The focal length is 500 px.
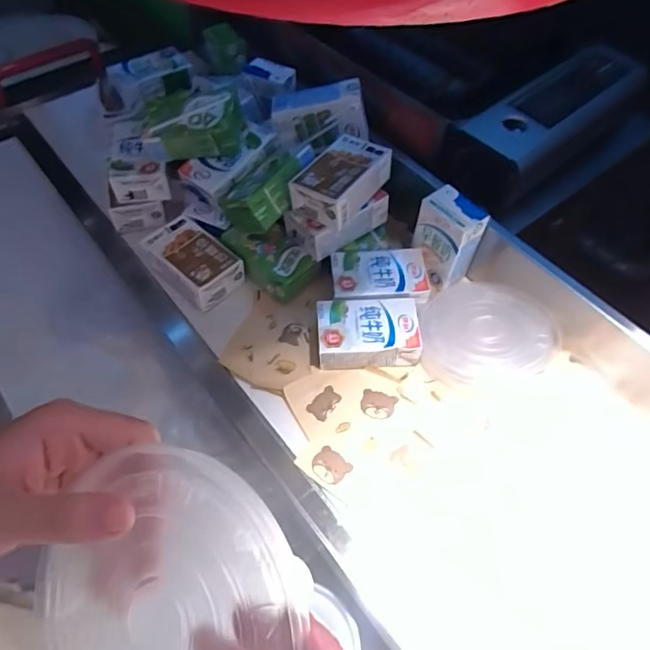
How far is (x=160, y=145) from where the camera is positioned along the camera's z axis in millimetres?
576

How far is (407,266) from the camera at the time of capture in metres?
0.580

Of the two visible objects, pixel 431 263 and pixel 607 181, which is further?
pixel 607 181

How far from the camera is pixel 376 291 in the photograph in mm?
556

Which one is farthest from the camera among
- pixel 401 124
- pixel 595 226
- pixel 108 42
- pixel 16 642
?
pixel 595 226

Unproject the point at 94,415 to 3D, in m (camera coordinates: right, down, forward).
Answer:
(-0.108, 0.042, 0.235)

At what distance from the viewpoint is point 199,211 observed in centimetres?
61.5

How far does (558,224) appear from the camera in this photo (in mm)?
1402

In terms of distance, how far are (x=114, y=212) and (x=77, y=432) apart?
466 millimetres

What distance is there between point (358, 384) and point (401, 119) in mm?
354

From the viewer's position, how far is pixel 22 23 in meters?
1.250

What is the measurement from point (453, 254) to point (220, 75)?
1.431 ft

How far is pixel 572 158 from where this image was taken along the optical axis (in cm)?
65.1

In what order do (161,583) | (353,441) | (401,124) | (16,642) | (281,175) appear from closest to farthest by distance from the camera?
1. (161,583)
2. (16,642)
3. (353,441)
4. (281,175)
5. (401,124)

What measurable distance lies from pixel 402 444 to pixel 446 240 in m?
0.225

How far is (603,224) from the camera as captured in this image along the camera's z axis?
1.378 meters

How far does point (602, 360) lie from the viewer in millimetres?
538

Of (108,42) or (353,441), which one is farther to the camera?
(108,42)

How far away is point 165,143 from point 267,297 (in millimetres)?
209

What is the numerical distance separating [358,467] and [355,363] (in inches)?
4.22

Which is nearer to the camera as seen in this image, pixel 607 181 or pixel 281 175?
pixel 281 175

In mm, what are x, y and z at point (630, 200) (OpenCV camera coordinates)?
(796, -325, 1306)

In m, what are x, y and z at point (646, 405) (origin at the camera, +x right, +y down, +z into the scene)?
(0.343, 0.086, 0.536)
